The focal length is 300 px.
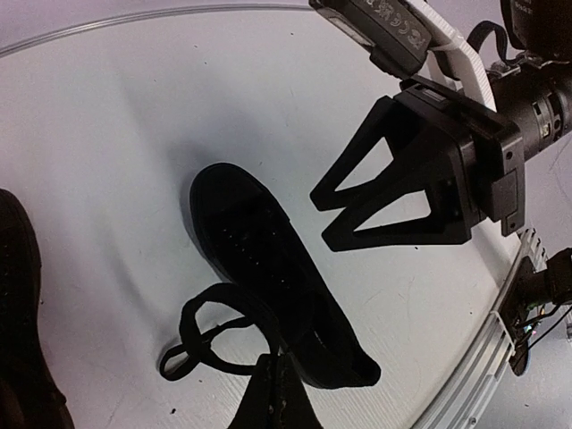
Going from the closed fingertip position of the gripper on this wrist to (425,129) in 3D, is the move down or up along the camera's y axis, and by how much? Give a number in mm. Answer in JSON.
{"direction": "up", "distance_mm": 89}

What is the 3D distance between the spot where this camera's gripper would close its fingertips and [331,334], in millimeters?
165

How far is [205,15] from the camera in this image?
1.484 ft

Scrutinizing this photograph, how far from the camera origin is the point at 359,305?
32.5 cm

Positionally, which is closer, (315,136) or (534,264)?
(315,136)

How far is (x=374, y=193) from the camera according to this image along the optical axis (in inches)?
5.50

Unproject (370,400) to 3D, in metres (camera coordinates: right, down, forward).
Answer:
(0.101, 0.211, 0.279)

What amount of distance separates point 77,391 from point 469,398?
0.47 m

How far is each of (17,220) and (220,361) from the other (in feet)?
0.72

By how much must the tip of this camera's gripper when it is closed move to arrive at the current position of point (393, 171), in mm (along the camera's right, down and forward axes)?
(53, -69, 41)

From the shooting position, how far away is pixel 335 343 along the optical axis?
0.24 metres

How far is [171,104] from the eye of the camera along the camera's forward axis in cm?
34.8

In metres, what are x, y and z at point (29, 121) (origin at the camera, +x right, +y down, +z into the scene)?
(-0.295, -0.104, 0.267)

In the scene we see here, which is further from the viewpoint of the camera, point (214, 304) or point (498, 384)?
point (498, 384)

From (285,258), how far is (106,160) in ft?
0.70

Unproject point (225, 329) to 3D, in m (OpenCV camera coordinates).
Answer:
(-0.049, 0.111, 0.263)

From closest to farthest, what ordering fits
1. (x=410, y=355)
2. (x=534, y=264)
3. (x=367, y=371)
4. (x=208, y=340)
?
1. (x=367, y=371)
2. (x=208, y=340)
3. (x=410, y=355)
4. (x=534, y=264)

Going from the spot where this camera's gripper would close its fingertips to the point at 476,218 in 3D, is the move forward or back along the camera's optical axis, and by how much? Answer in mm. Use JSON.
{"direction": "forward", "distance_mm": 43}

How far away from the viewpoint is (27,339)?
0.528ft

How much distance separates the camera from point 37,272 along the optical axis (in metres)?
0.21

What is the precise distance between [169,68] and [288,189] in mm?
236

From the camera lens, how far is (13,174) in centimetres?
23.9

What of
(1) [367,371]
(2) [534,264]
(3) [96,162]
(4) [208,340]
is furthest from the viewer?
(2) [534,264]

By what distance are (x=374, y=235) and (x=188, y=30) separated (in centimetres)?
44.7

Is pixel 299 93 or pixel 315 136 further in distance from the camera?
pixel 299 93

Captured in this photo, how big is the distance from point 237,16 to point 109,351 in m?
0.55

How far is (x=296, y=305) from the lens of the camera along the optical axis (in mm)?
240
